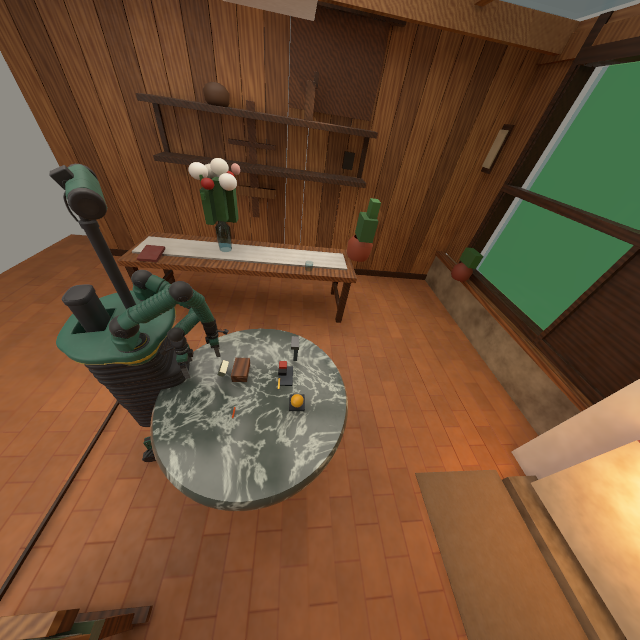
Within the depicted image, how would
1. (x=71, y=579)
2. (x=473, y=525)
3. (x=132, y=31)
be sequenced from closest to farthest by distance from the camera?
(x=71, y=579)
(x=473, y=525)
(x=132, y=31)

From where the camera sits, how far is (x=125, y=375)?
130.5 cm

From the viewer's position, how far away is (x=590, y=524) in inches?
62.22

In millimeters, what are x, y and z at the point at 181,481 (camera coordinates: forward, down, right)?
(1165, 798, -685)

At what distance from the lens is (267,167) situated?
3.180 meters

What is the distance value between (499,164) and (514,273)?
5.047 feet

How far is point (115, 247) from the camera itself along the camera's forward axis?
12.872 feet

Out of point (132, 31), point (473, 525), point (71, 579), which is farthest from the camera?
point (132, 31)

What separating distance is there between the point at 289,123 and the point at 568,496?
4306 mm

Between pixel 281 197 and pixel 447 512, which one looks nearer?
pixel 447 512

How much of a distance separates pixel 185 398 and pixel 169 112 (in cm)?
347.1

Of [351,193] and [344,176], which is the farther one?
[351,193]

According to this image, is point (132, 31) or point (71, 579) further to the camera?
point (132, 31)

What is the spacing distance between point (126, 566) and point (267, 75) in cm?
457.6

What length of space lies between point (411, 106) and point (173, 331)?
381.0 cm

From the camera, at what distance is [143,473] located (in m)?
1.833

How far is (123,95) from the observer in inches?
108.28

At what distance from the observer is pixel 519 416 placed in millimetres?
2653

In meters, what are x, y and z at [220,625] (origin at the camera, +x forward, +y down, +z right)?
(1.355, 1.755, -0.572)

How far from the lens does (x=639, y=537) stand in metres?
1.364

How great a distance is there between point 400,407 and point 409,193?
318.3 centimetres

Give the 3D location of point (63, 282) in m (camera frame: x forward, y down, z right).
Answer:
(3.342, -0.531, -3.635)

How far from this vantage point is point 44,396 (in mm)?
2164
